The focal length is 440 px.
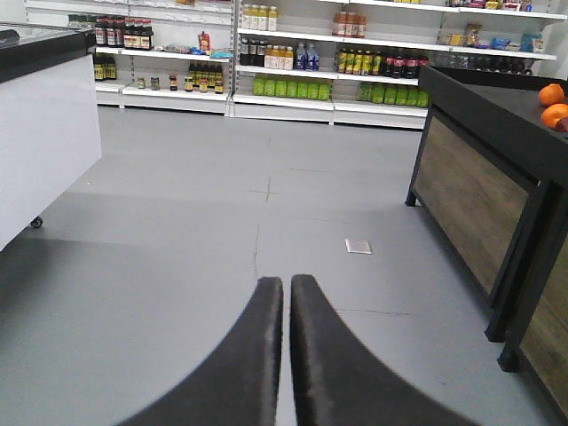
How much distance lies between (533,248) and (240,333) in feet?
4.804

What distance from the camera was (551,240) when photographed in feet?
4.001

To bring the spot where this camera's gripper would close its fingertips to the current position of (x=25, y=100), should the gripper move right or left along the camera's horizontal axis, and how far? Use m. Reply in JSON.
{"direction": "left", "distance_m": 0.734}

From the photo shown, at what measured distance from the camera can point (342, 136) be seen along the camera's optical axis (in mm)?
3662

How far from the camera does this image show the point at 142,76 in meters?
4.147

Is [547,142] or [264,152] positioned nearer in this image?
[547,142]

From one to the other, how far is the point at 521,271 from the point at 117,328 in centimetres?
129.2

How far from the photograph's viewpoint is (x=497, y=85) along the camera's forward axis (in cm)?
227.1

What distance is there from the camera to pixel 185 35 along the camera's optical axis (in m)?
4.049

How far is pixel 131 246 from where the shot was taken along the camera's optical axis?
189.3 cm

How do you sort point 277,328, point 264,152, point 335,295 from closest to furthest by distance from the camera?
point 277,328 < point 335,295 < point 264,152

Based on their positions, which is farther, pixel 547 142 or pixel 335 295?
pixel 335 295

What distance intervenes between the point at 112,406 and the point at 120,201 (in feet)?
4.174

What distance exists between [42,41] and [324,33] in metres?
3.065

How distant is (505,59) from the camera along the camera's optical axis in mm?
3950

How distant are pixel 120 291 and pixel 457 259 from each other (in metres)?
1.329

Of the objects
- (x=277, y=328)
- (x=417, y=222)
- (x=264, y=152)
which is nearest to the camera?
(x=277, y=328)

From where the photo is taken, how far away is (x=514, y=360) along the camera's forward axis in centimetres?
136.9

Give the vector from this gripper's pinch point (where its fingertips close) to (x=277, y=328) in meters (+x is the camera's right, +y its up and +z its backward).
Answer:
(-0.001, 0.003, 0.030)

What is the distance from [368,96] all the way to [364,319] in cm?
291.8

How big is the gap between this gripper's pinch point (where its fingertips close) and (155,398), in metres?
1.258

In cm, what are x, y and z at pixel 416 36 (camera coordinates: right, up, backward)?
(122.7, 147.5, -402.6)

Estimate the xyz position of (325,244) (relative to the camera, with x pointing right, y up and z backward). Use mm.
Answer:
(201, -213, -2039)

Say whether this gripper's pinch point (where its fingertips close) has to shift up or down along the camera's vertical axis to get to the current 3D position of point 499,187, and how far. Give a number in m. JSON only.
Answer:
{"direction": "up", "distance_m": 0.068}

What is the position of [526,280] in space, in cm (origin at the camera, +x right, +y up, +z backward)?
(75.1, -25.0, -135.9)

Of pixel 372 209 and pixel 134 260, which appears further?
pixel 372 209

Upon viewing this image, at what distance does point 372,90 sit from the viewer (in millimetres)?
4049
